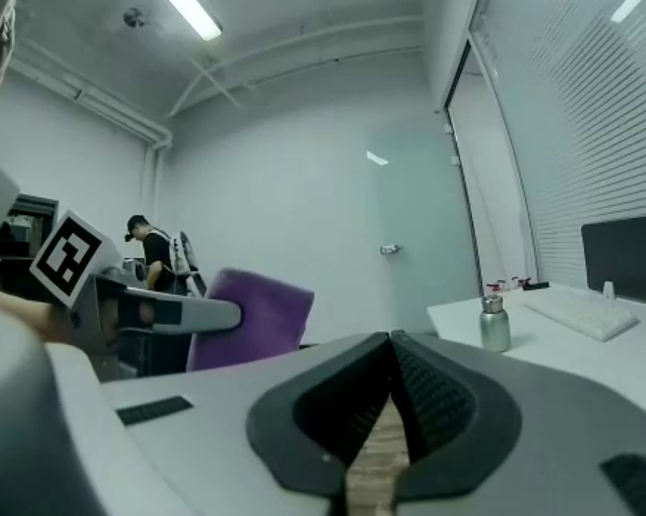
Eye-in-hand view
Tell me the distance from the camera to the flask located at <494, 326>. around 0.42 meters
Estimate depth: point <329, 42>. around 1.96 meters
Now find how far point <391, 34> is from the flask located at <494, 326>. around 3.09 meters
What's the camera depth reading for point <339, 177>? around 2.26 meters
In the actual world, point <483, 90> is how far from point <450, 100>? around 0.86 meters
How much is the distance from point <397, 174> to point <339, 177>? around 0.61 meters
